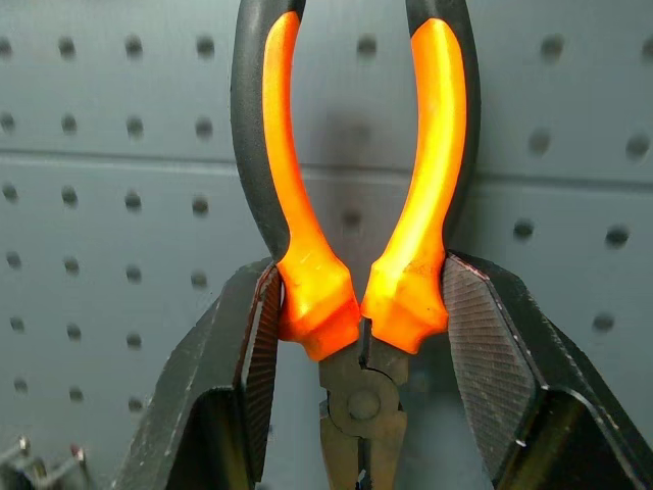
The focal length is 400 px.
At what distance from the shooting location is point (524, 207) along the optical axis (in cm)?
12.3

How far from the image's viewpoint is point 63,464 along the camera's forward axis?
0.544 feet

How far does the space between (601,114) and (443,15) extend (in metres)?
0.070

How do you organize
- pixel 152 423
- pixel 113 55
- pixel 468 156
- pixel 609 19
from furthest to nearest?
pixel 113 55
pixel 609 19
pixel 468 156
pixel 152 423

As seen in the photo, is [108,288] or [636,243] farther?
[108,288]

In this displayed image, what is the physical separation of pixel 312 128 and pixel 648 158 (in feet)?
0.329

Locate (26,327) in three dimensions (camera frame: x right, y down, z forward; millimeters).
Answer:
(-119, 34, 160)

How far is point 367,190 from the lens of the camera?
0.130 meters

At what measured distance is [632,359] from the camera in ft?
0.408

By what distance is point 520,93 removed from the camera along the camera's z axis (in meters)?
0.119

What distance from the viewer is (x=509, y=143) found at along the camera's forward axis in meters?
0.121

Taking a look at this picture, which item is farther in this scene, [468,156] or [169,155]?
[169,155]

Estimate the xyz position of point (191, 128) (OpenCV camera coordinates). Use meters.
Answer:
(-0.045, -0.040, 0.137)

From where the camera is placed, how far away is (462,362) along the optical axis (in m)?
0.085

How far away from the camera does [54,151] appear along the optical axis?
14.8cm

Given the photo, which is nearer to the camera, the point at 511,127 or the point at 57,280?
the point at 511,127

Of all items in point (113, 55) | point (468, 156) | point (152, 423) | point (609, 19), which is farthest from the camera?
point (113, 55)

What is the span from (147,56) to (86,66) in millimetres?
24

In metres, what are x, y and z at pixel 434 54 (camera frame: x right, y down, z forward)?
(0.023, -0.038, 0.081)

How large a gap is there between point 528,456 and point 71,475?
0.182m

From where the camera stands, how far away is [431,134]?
84 millimetres

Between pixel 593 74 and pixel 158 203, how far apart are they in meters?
0.144

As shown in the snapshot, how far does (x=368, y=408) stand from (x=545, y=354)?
4.6 cm
